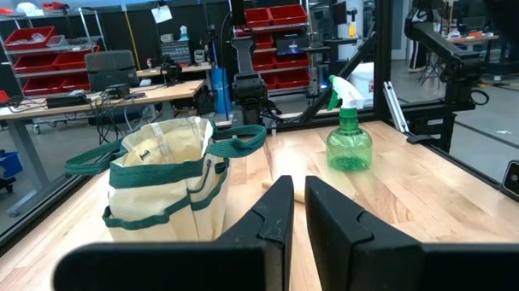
**how far ahead along the gripper direction is the bag at (168, 166)
Measure in cm.**
13.7 centimetres

**lateral delta fingertips to the bottle at (350, 139)
Measure in cm.**
right 12.4 centimetres

**Which direction, left or right, aligns the end effector with the bag at (168, 166)?**
left

